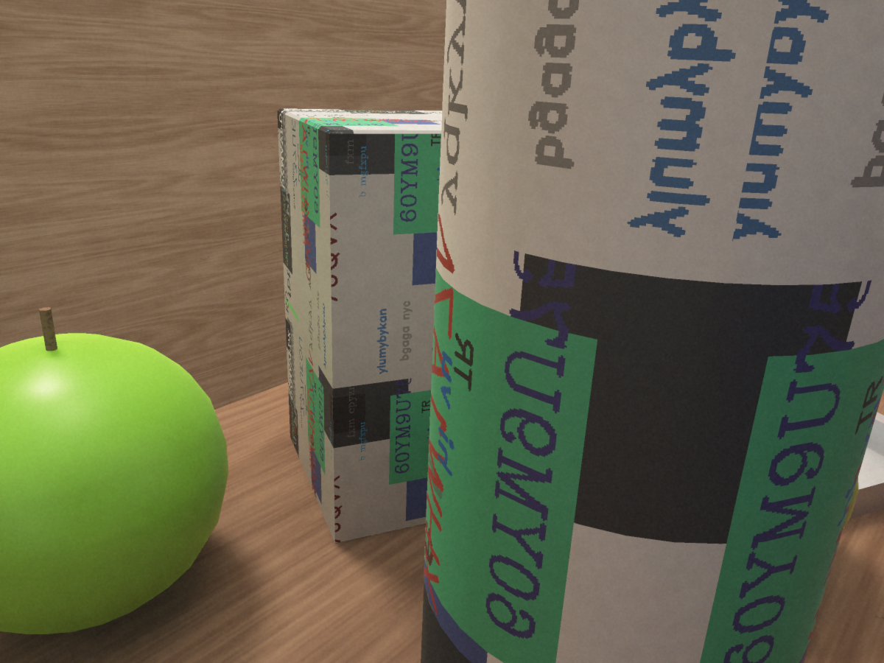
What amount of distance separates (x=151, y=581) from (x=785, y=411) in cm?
14.3

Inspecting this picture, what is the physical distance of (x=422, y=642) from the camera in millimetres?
149

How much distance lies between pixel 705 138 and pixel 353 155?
0.111 m

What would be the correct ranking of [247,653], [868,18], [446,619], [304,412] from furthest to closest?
[304,412], [247,653], [446,619], [868,18]

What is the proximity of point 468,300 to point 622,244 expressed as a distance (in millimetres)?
27

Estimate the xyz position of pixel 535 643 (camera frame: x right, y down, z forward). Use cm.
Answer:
(1.5, 5.0, 11.3)

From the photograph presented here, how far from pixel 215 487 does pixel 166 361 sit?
35 mm

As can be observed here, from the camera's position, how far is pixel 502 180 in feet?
0.314

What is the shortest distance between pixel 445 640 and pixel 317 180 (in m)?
0.117

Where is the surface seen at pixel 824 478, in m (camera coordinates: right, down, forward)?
(0.055, 0.021, 0.102)

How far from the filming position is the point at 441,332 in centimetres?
11.8

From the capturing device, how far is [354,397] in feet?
0.657

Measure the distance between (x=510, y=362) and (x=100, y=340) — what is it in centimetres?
12.3

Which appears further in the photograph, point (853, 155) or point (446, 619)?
point (446, 619)

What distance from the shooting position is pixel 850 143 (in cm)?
8.1

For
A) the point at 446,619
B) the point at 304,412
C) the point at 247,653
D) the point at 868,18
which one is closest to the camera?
the point at 868,18

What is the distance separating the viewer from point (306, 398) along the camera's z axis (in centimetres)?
23.4

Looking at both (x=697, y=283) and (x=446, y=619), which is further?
(x=446, y=619)

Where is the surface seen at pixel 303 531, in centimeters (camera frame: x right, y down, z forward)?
(-4.3, 6.2, 22.1)

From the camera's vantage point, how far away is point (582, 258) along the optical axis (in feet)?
0.297

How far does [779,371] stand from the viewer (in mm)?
91

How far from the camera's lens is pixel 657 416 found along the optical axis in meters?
0.094
